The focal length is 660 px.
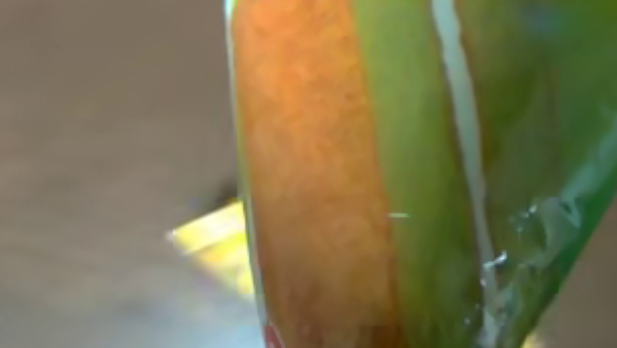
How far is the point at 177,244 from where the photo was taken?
27.6 centimetres

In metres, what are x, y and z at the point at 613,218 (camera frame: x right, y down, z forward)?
(0.120, 0.017, 0.246)

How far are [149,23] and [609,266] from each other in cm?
21.1

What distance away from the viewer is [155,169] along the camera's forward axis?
0.911 feet

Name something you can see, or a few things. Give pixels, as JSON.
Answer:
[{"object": "clear green-yellow snack packet", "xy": [406, 155]}]

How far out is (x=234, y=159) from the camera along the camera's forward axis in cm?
27.2

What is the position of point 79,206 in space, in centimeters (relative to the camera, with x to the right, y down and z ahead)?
(-9.5, 1.3, 28.3)

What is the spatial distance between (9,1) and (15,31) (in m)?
0.013

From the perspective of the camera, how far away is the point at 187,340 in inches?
10.85

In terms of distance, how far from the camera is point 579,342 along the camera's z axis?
0.249m

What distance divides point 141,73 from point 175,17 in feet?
0.090

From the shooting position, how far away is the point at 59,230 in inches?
11.21

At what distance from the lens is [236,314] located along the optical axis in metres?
0.272

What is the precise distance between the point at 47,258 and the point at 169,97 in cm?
8.6

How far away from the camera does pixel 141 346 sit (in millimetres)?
279
